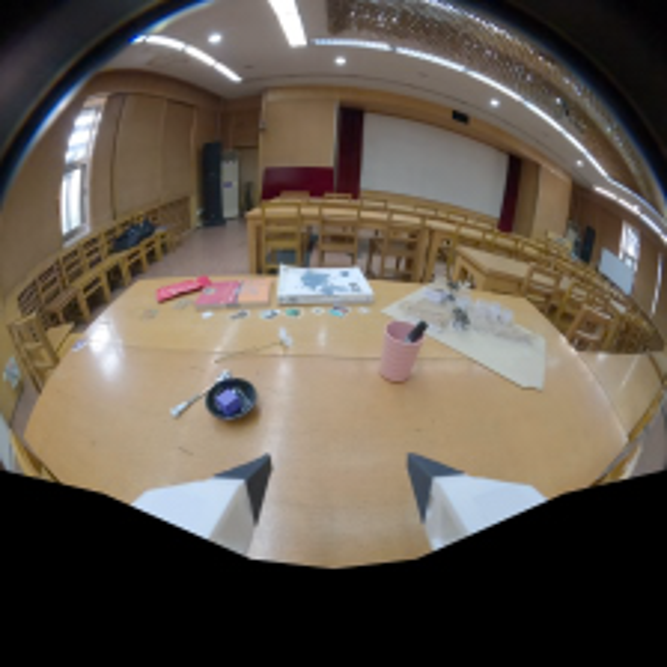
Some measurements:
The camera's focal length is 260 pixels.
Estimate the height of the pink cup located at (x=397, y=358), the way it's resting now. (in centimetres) About 9.9 cm
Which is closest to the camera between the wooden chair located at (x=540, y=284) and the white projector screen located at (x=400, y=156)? The wooden chair
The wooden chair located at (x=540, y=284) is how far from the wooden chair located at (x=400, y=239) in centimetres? About 167.7 cm
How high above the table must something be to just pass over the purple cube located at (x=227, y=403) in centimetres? About 4.1 cm
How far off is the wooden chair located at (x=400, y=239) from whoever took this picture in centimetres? About 265.6 cm
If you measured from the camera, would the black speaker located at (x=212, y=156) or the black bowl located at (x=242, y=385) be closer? The black bowl
